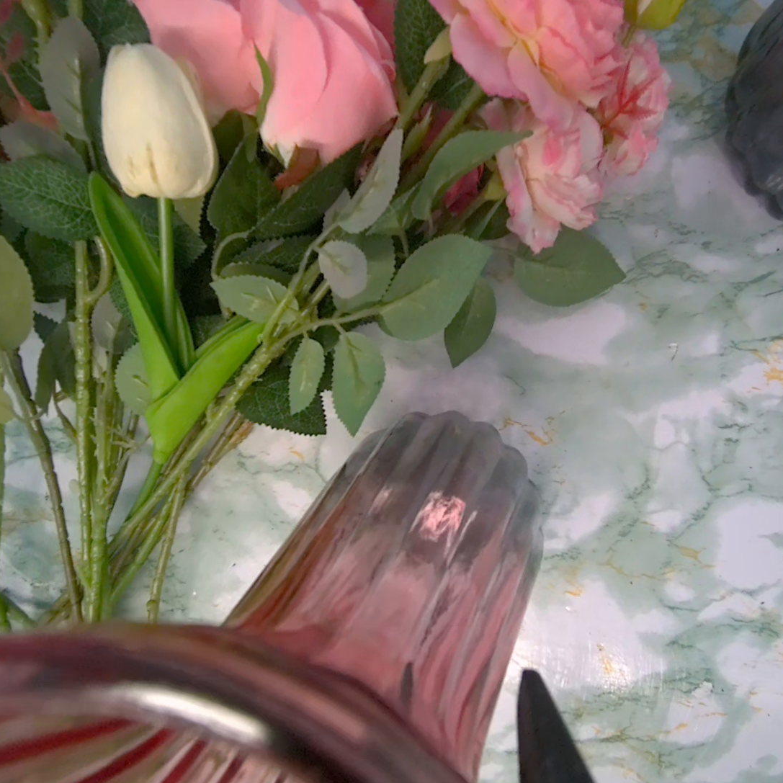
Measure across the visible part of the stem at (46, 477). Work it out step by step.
True size ~ 12.9 cm
Edge pixels: (11, 352), (81, 597)
Size in the image = sqrt((81 - 11)**2 + (597 - 352)**2) = 255 px
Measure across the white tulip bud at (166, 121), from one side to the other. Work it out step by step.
True size ~ 3.6 cm
Edge pixels: (101, 121), (207, 121)
Size in the image = 207 - 101 = 106 px
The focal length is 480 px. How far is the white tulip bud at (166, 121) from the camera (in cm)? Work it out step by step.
Distance = focal length * true size / size in the image = 480 * 3.6 / 106 = 16.3 cm
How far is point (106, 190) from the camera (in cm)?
18.0
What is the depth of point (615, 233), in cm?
24.4
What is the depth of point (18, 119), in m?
0.187
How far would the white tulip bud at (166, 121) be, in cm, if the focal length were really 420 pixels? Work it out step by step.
Distance = focal length * true size / size in the image = 420 * 3.6 / 106 = 14.3 cm
